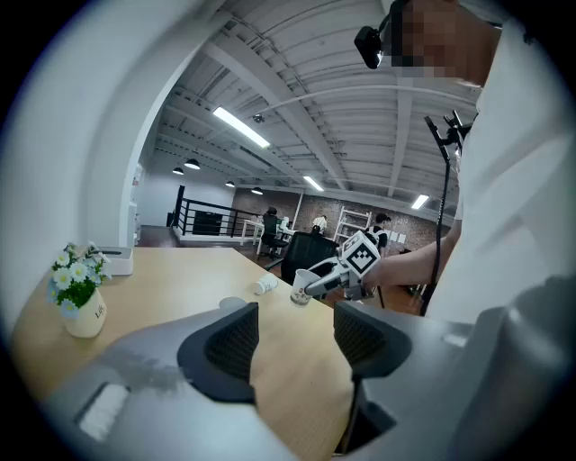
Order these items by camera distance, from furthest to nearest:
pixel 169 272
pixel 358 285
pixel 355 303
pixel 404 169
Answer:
pixel 404 169 > pixel 169 272 > pixel 358 285 > pixel 355 303

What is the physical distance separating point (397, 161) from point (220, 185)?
5832 mm

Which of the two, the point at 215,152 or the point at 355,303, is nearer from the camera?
the point at 355,303

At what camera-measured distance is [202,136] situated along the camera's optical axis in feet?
10.54

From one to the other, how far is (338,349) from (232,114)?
107.25 inches

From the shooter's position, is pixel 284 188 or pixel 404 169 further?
pixel 284 188

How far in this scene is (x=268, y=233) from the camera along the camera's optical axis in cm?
310.2

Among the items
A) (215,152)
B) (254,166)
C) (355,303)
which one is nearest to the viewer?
(355,303)

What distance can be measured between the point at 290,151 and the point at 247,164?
6.578 ft

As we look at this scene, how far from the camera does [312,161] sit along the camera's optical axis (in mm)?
3557

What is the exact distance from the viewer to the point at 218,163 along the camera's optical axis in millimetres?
4608

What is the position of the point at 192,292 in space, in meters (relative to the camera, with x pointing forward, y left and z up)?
(0.397, 0.348, -0.213)

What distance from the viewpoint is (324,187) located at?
4.54 meters

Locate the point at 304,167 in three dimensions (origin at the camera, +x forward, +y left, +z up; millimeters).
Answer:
(4089, -449, 2057)

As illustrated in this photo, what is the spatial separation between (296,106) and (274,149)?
6.124 ft

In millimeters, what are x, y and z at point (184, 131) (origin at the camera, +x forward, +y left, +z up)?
(2978, 3288, 3103)

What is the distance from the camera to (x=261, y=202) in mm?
5185

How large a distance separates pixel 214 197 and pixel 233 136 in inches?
113.89

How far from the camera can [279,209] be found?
16.777ft

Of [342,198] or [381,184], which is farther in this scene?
[342,198]

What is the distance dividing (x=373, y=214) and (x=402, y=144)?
2.71 metres

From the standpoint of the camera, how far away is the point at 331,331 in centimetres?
39.8

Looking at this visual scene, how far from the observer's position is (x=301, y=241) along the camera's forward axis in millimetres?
1365
